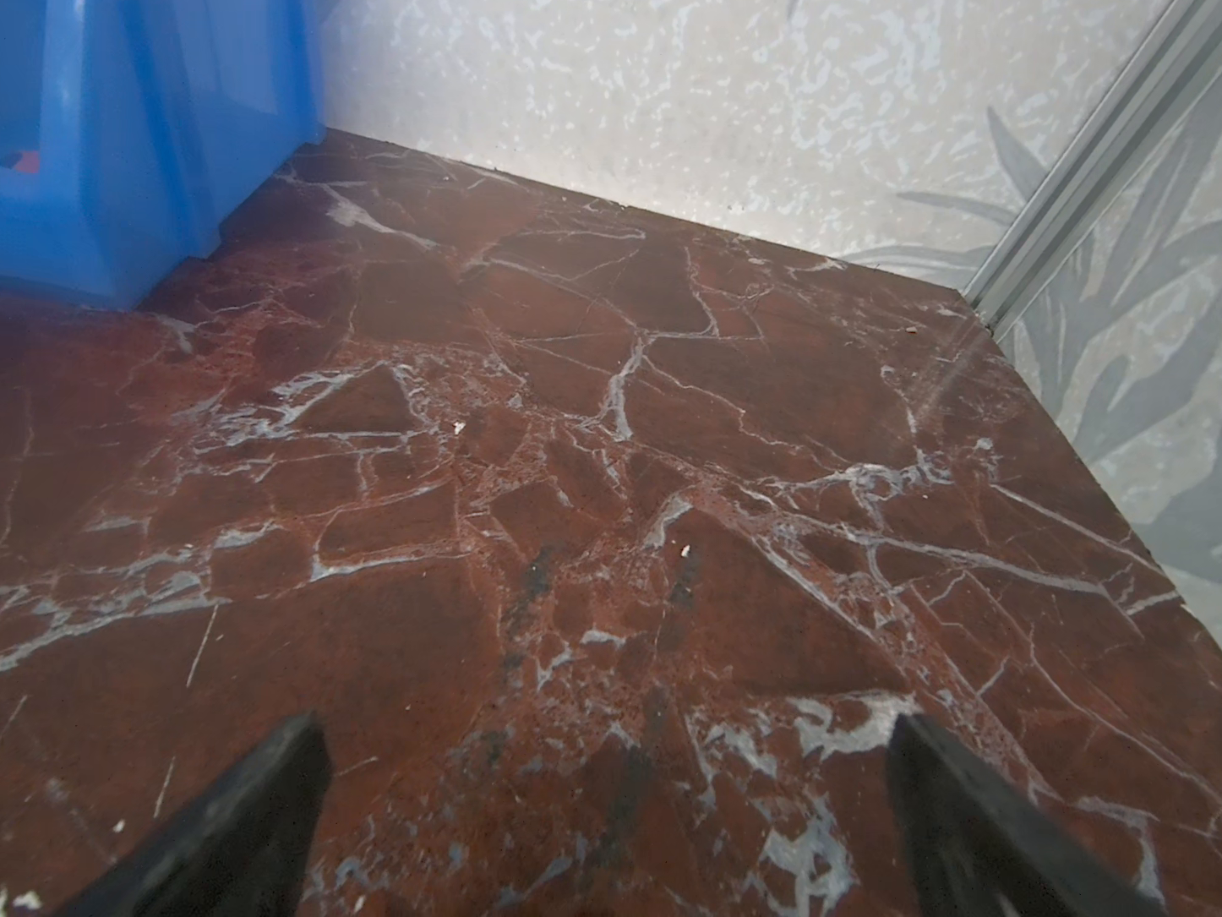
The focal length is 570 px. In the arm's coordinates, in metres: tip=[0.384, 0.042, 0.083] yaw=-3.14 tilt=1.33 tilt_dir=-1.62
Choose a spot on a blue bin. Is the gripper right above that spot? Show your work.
Blue bin: at (66, 77)
Spot straight below the gripper: (532, 864)
Error right in the picture ≈ -0.183 m
Error up in the picture ≈ 0.174 m
Picture right, in the arm's axes = (cos(yaw), sin(yaw)) = (cos(-3.14), sin(-3.14)) = (-1.000, -0.002)
Picture up, in the arm's axes = (-sin(yaw), cos(yaw)) = (0.002, -1.000)
Move = error right × picture right + error up × picture up = -0.183 × (-1.000, -0.002) + 0.174 × (0.002, -1.000) = (0.183, -0.174) m
Target = tip + move = (0.384, 0.042) + (0.183, -0.174) = (0.567, -0.132) m
Length of the move = √(0.183² + (-0.174)²) = 0.253 m
Lined up (within 0.02 m)? 0.253 ≥ 0.02, so no
